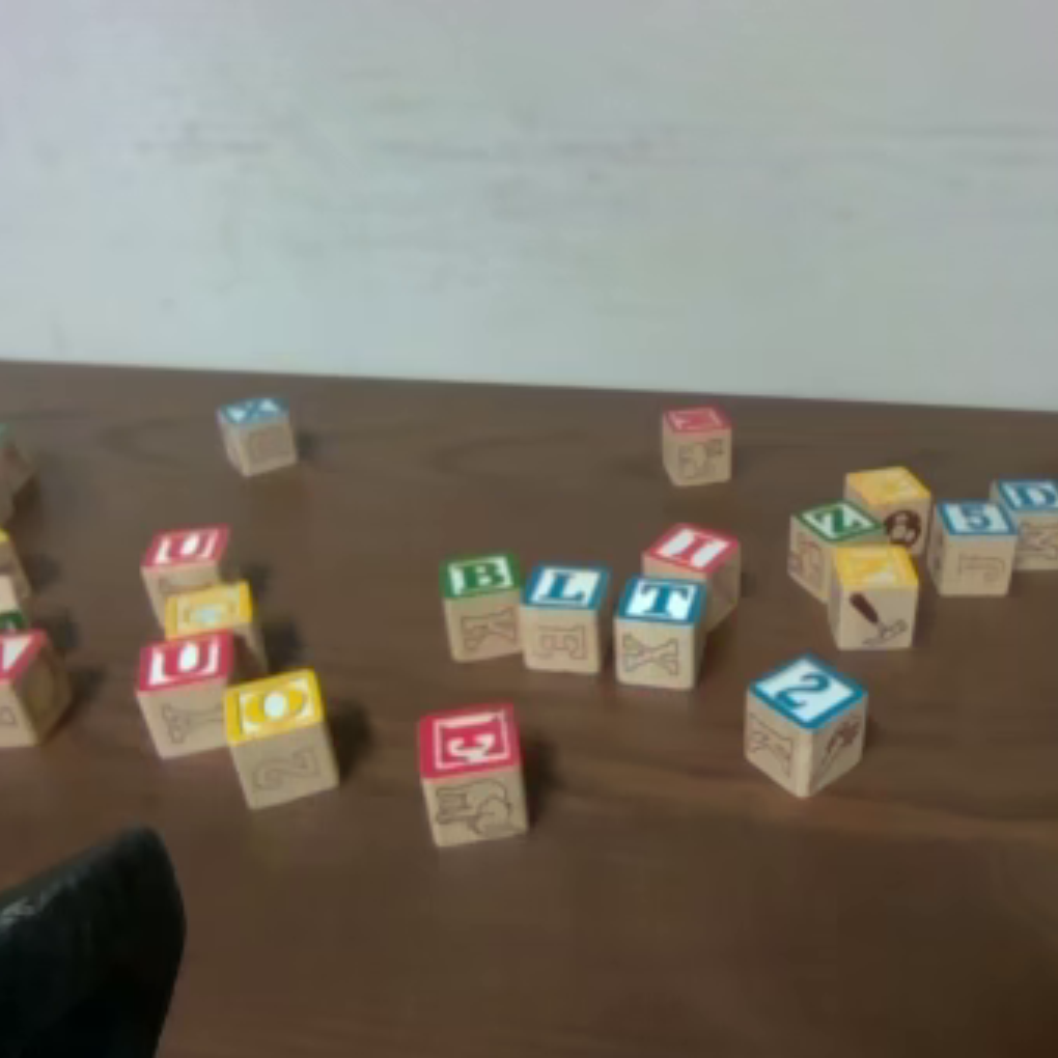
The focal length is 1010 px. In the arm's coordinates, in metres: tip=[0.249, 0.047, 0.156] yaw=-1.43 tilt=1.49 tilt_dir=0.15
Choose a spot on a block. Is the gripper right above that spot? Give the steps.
Block: at (471, 742)
Where the gripper would land: below the picture
Gap right in the picture ≈ -0.070 m
Gap up in the picture ≈ 0.179 m
Picture right, in the arm's axes = (cos(yaw), sin(yaw)) = (cos(-1.43), sin(-1.43)) = (0.140, -0.990)
Picture up, in the arm's axes = (-sin(yaw), cos(yaw)) = (0.990, 0.140)
Move = gap right × picture right + gap up × picture up = -0.070 × (0.140, -0.990) + 0.179 × (0.990, 0.140) = (0.167, 0.094) m
Goal = tip + move = (0.249, 0.047) + (0.167, 0.094) = (0.416, 0.141) m
Length of the move = √(0.167² + 0.094²) = 0.192 m
Lined up (within 0.02 m)? 0.192 ≥ 0.02, so no
